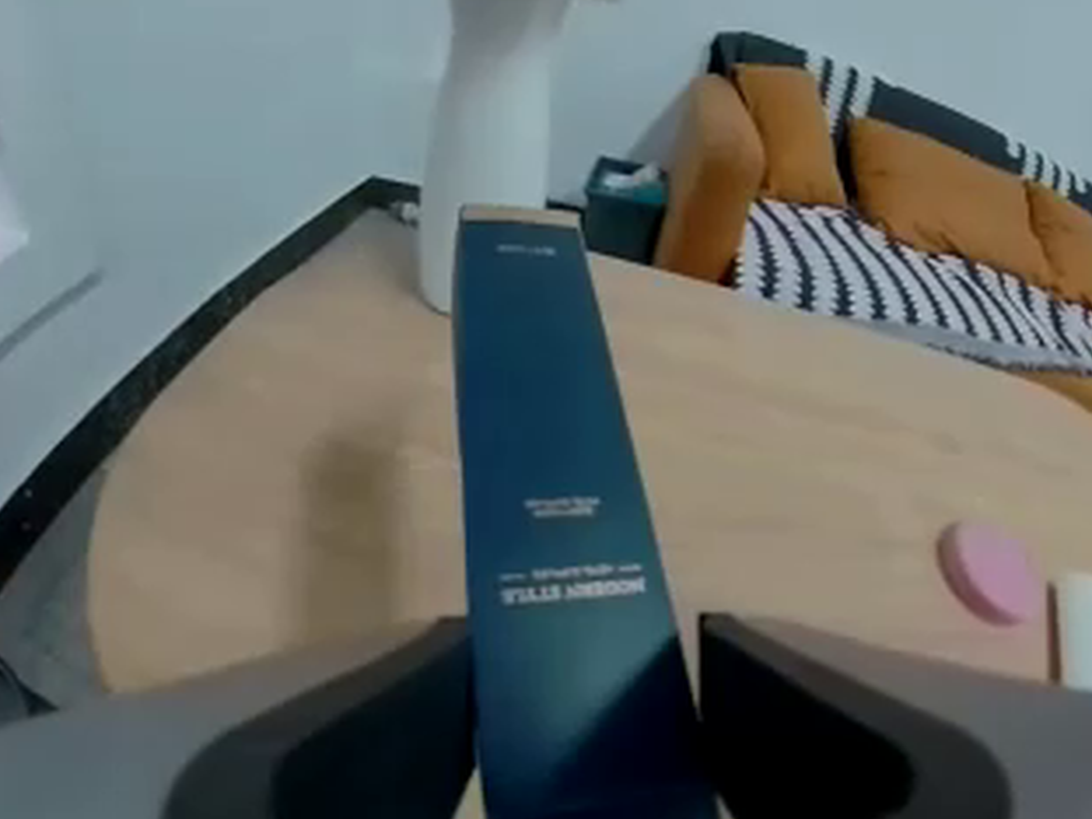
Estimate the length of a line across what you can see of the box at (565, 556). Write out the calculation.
Real size ≈ 3.9 cm
Edges: (465, 569), (656, 545)
Size in pixels = √((656 − 465)² + (569 − 545)²) = 193 px
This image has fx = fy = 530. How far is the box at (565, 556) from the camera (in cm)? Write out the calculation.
Distance from the camera = focal length × real size ÷ size in pixels = 530 × 3.9 ÷ 193 = 10.7 cm
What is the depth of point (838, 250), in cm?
88.0
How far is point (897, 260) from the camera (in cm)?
90.2
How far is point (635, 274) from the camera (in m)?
0.505
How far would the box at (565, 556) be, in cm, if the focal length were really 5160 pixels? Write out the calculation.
Distance from the camera = focal length × real size ÷ size in pixels = 5160 × 3.9 ÷ 193 = 104.3 cm
